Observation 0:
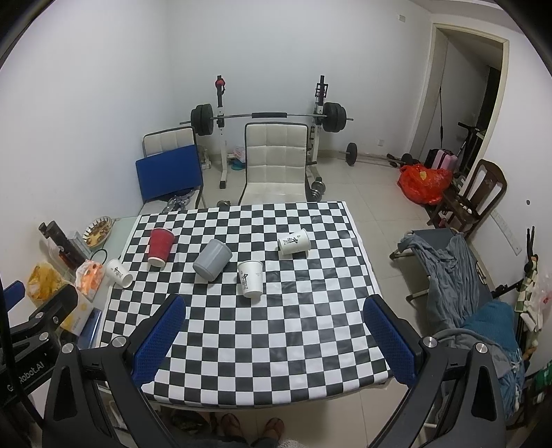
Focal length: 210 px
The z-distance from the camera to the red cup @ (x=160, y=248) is 62 cm.
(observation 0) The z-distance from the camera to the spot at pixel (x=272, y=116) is 186 cm.
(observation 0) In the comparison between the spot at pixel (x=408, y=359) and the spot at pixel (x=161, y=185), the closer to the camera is the spot at pixel (x=408, y=359).
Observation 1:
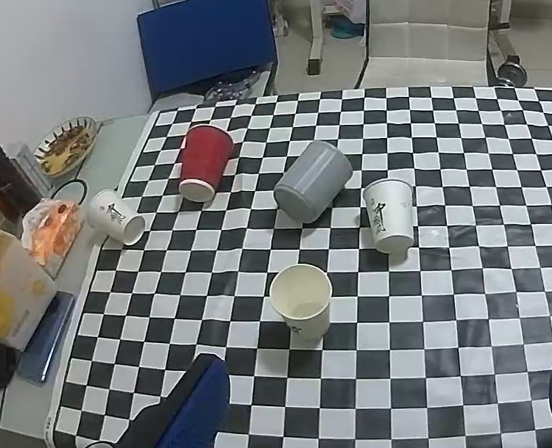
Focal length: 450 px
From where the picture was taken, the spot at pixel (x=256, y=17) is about 141 cm away.
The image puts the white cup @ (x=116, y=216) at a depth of 72 cm.
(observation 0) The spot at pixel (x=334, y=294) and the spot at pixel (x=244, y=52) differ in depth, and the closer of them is the spot at pixel (x=334, y=294).
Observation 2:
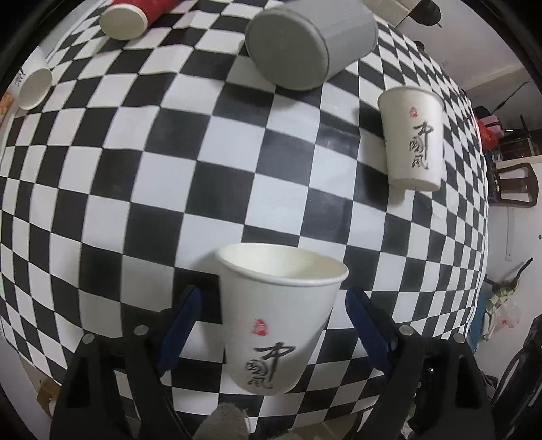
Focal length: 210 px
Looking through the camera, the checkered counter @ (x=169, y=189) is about 13 cm away.
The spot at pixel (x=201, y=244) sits 14 cm from the camera.
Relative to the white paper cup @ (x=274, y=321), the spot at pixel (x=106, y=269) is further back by 3 cm.
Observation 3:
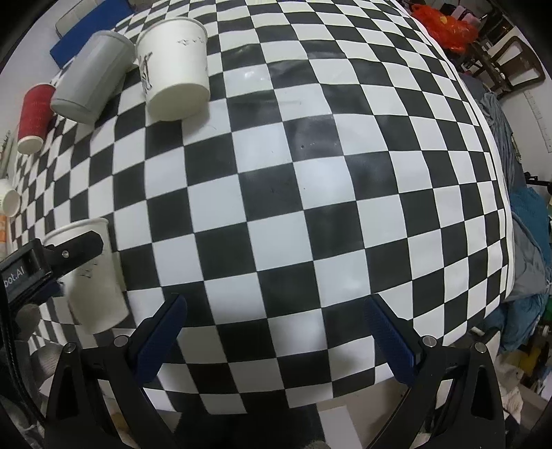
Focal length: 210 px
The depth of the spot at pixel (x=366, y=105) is 16 cm.
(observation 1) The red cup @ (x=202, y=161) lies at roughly 74 cm from the camera.
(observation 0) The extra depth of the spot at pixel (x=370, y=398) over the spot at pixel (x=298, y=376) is 41 cm.
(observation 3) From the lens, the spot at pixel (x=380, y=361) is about 15 cm away.
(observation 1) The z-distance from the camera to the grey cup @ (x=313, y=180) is 65 cm.
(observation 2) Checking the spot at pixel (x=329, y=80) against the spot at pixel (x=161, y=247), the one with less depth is the spot at pixel (x=161, y=247).
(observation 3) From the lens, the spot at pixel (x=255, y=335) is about 16 cm away.
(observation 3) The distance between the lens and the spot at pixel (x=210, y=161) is 16 cm.
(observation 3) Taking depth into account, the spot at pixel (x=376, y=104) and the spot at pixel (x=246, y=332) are 23 cm apart.
